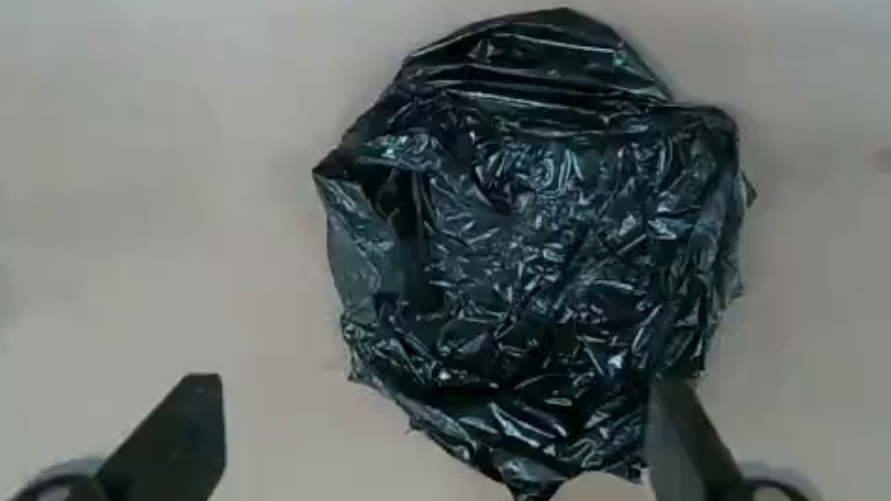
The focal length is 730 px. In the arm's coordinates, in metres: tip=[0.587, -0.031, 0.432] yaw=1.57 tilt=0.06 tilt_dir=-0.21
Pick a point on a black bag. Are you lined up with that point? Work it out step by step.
Black bag: pixel (537, 214)
Spot straight below the gripper: (484, 120)
Error right in the image ≈ 0.041 m
Error up in the image ≈ -0.079 m
Image right, in the arm's axes = (cos(yaw), sin(yaw)) = (cos(1.57), sin(1.57)) = (0.001, 1.000)
Image up, in the arm's axes = (-sin(yaw), cos(yaw)) = (-1.000, 0.001)
Move = error right · image right + error up · image up = 0.041 · (0.001, 1.000) + (-0.079) · (-1.000, 0.001) = (0.079, 0.041) m
New position = tip + move = (0.587, -0.031) + (0.079, 0.041) = (0.666, 0.010) m
Length of the move = √(0.079² + 0.041²) = 0.089 m
Lined up (within 0.02 m)? 0.089 ≥ 0.02, so no
